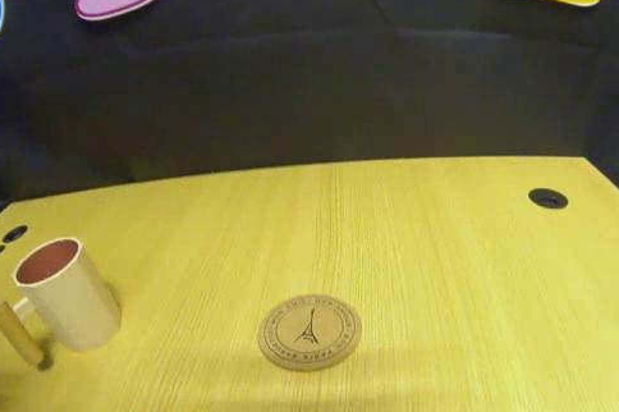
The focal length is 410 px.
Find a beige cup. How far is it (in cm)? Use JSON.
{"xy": [58, 278], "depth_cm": 31.7}
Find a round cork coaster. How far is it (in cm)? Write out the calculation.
Position in the image: (313, 326)
Edges: (260, 332), (358, 332)
Apparent size = 358 - 260 = 98 px
True size ≈ 8.4 cm
Distance from the camera = focal length · true size / apparent size = 410 · 8.4 / 98 = 35.1 cm
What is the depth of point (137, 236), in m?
0.532
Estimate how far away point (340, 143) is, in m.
0.576
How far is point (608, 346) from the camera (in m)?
0.265
